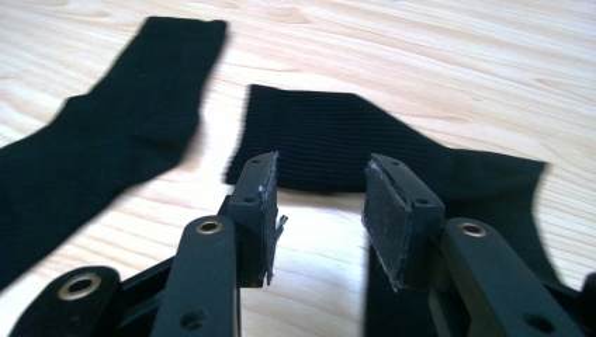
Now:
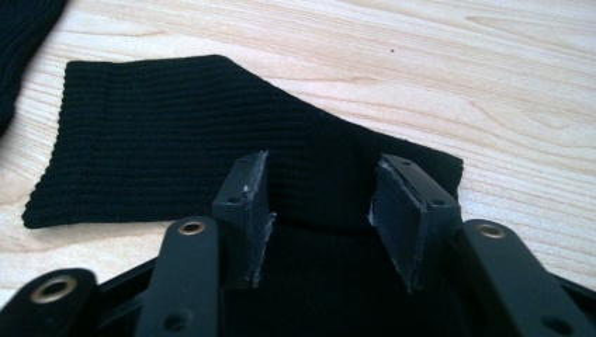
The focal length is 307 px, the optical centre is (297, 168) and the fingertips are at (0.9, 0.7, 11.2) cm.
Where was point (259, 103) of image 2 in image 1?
[386, 126]
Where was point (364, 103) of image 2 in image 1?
[458, 136]
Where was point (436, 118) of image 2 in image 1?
[515, 152]
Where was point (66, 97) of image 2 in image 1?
[251, 105]
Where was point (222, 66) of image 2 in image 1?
[357, 100]
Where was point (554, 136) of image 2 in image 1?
out of view
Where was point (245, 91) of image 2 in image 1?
[375, 117]
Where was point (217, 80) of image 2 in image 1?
[354, 108]
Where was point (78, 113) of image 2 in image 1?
[258, 115]
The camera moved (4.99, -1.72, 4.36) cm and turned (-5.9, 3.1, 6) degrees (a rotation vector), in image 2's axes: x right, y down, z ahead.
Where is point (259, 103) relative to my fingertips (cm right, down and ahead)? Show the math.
Same point in image 1: (386, 126)
Lens distortion: small
Corrected for the turn = (386, 126) rotated by (5.9, -3.1, -6) degrees = (363, 86)
Shift in x = 363 - 259 = 104 px
Pixels from centre = 363 - 297 = 66 px
Depth = (focal length * move right - pixels from centre * move ahead) / shift = (307 * 4.99 - 66 * 4.36) / 104 = (1531.93 - 287.76) / 104 = 1244.17 / 104 = 12.0 cm
Right of the camera = (x - centre x) * depth / focal length = (259 - 297) * 12.0 / 307 = -1.5 cm
Down from the camera = (y - centre y) * depth / focal length = (103 - 168) * 12.0 / 307 = -2.5 cm
From the fingertips = (right, down, depth) - fingertips = (-1.5, -2.5, 12.0) - (0.9, 0.7, 11.2) = (-2.4, -3.2, 0.8) cm
If I closed now, would that point be between the fingertips? no
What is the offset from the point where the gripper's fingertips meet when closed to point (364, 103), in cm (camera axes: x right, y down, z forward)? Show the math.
Same point in image 1: (458, 136)
Lens distortion: small
Corrected for the turn = (458, 136) rotated by (5.9, -3.1, -6) degrees = (434, 89)
Shift in x = 434 - 364 = 70 px
Pixels from centre = 434 - 297 = 137 px
Depth = (focal length * move right - pixels from centre * move ahead) / shift = (307 * 4.99 - 137 * 4.36) / 70 = (1531.93 - 597.32) / 70 = 934.61 / 70 = 13.4 cm
Right of the camera = (x - centre x) * depth / focal length = (364 - 297) * 13.4 / 307 = 2.9 cm
Down from the camera = (y - centre y) * depth / focal length = (103 - 168) * 13.4 / 307 = -2.8 cm
From the fingertips = (right, down, depth) - fingertips = (2.9, -2.8, 13.4) - (0.9, 0.7, 11.2) = (2.0, -3.5, 2.2) cm
If I closed now, would that point be between the fingertips? no
